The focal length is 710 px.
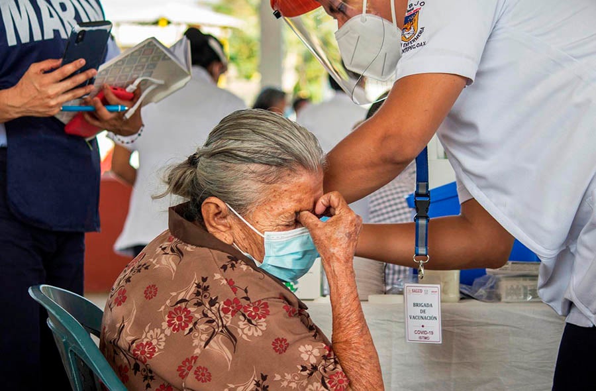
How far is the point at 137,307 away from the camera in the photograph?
135 cm

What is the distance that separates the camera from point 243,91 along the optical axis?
862 inches

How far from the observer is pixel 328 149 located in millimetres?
3395

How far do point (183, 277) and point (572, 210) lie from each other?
2.60 ft

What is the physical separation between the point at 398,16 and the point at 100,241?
527 cm

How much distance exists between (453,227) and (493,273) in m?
0.60

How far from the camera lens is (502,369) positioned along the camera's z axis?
7.23 feet

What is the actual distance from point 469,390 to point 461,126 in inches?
39.0

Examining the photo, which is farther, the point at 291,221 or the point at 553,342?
the point at 553,342

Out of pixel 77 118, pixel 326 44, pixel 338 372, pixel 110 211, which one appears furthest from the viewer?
pixel 110 211

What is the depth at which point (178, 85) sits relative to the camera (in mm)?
2471

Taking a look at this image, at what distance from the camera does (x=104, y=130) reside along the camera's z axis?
2311mm

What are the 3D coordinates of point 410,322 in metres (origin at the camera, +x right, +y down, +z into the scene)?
(0.30, 0.34, 1.89)

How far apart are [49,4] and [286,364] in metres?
1.38

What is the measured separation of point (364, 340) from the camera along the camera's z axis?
137cm

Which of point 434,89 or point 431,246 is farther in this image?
point 431,246

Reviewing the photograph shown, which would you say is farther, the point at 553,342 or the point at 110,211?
the point at 110,211

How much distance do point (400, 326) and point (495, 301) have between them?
34cm

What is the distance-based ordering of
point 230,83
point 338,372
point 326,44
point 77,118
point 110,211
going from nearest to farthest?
point 338,372
point 326,44
point 77,118
point 110,211
point 230,83

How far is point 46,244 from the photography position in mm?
2125

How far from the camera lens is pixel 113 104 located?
2.26 meters

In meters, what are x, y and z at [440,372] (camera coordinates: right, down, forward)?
(0.44, 0.55, 2.20)

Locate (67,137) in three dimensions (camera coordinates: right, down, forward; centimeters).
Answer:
(-71, -18, 219)
